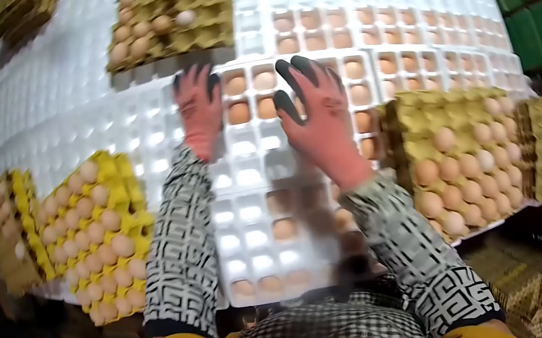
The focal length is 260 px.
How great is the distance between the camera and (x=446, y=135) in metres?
0.347

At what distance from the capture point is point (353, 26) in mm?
471

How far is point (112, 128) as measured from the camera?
49.6 cm

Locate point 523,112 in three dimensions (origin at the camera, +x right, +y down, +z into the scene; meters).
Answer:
(0.666, -0.146, 0.426)

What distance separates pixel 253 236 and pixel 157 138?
0.282 meters

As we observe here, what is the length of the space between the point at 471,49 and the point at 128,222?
875 mm

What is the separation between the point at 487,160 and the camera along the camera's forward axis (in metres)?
0.343

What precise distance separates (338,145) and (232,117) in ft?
0.915

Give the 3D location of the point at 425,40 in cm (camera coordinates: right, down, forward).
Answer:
(35.3, -30.6, 47.1)

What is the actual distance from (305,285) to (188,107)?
1.309 ft

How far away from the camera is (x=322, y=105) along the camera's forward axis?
0.273 metres

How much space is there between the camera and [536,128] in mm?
400

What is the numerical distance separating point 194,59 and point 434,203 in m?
0.509

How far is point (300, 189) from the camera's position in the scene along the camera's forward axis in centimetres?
49.3

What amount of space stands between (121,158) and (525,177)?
99.3cm

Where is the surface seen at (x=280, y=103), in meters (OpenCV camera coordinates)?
(0.011, -0.080, 0.306)

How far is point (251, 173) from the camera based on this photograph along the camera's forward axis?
1.640ft

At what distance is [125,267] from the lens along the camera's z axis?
1.292ft
